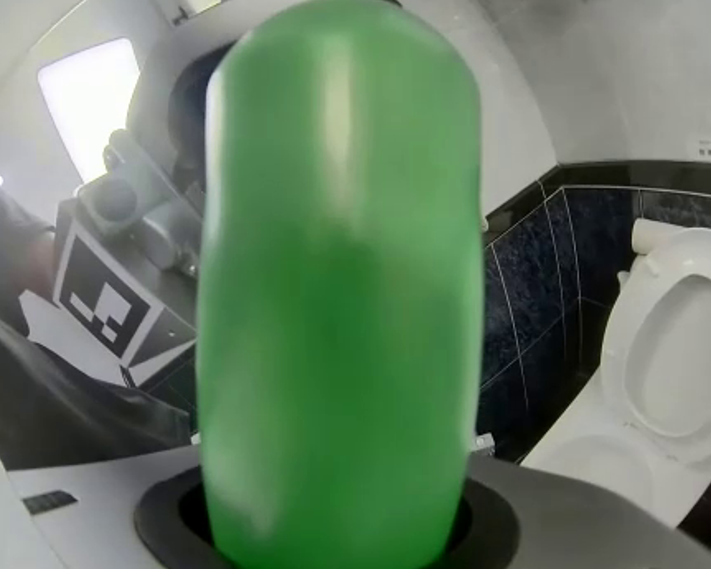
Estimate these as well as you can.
[request] How far into the scene is point column 437, row 338, counting from the camera?
[reply] The camera is 2.1 inches from point column 437, row 338.
[request] If I drew a straight line from point column 437, row 338 to point column 543, row 348, how long would it be?
[reply] About 38.3 inches.
[request] How far does point column 523, row 366 lie from the point of view of this shot?
[reply] It's about 29.3 inches away.
